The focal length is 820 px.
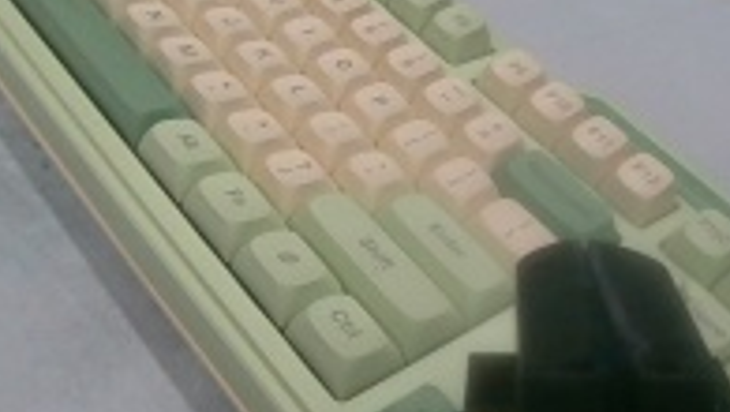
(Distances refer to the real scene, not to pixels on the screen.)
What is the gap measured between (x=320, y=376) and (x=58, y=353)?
0.212 feet

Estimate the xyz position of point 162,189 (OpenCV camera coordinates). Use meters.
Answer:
(-0.050, -0.004, 0.223)

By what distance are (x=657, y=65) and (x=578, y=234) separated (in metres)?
0.179

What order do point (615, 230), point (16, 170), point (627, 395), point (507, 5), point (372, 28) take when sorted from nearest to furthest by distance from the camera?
point (627, 395) → point (615, 230) → point (16, 170) → point (372, 28) → point (507, 5)

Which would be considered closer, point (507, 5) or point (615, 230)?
point (615, 230)

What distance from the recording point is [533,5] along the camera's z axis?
1.243 ft

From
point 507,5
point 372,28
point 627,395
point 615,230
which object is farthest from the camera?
point 507,5

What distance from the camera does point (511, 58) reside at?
0.263 metres

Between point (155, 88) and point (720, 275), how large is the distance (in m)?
0.163

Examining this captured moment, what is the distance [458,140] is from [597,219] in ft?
0.157

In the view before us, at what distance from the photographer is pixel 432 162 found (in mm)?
232

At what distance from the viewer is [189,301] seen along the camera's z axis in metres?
0.200

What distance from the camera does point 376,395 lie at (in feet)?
0.592

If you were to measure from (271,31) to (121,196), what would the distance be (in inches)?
3.21

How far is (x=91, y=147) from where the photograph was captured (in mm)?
231

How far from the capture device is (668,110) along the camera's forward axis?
33.2 cm

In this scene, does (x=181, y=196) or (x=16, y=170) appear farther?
(x=16, y=170)

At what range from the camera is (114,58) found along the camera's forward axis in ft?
0.815

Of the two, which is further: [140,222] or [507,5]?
[507,5]

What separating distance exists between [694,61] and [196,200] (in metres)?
0.256

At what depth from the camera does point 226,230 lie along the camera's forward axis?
0.205m

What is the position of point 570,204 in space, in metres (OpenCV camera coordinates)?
(0.057, -0.001, 0.219)

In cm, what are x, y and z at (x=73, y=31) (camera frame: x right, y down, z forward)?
(-8.0, -4.8, 25.4)
